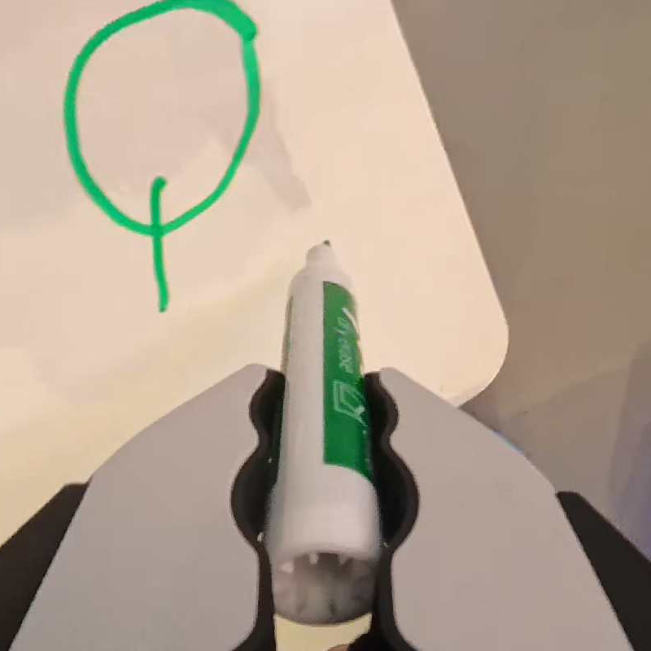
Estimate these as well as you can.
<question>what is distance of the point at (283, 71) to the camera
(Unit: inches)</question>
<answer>7.5 in.</answer>
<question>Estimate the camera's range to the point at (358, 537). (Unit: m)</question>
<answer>0.085 m.</answer>
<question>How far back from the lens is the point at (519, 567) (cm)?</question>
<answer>7.8 cm.</answer>
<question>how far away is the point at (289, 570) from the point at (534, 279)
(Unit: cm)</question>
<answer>17.1 cm.</answer>
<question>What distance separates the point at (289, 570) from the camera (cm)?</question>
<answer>8.7 cm.</answer>
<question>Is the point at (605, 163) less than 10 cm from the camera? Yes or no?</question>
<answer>No.</answer>
